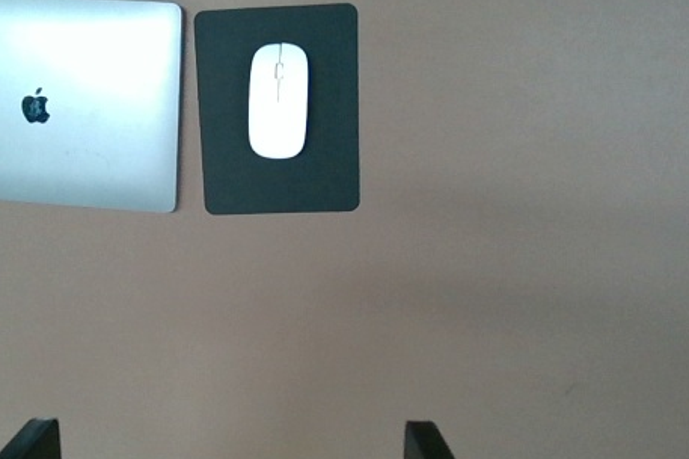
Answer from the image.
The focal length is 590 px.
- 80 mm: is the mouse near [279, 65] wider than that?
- no
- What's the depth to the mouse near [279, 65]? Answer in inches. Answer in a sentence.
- The camera sees the mouse near [279, 65] at a depth of 22.7 in.
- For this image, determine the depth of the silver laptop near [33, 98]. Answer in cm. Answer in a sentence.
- The depth of the silver laptop near [33, 98] is 61.0 cm.
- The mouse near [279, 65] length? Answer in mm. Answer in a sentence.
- End to end, the mouse near [279, 65] spans about 115 mm.
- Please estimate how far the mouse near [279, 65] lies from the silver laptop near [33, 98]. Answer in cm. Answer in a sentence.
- The mouse near [279, 65] and the silver laptop near [33, 98] are 26.0 cm apart.
